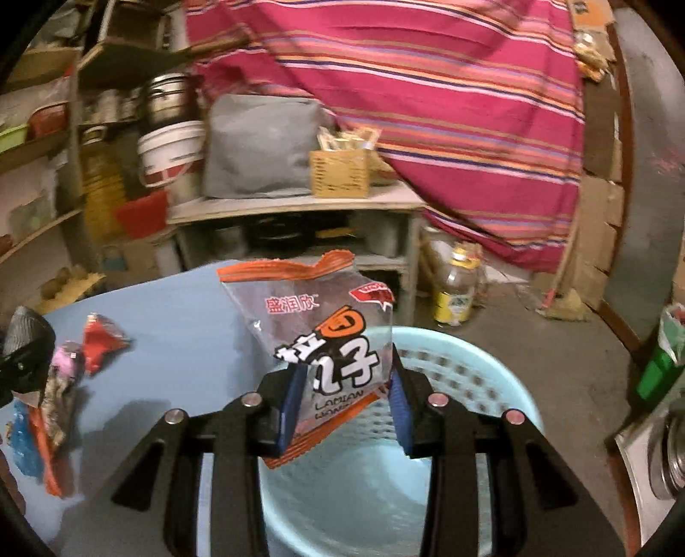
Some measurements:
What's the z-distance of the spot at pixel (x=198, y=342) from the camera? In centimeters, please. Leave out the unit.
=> 30.1
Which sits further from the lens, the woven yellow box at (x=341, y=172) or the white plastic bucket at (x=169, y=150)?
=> white plastic bucket
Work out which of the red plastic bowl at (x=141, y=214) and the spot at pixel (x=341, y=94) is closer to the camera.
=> red plastic bowl at (x=141, y=214)
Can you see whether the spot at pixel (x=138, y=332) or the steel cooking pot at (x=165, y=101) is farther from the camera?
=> steel cooking pot at (x=165, y=101)
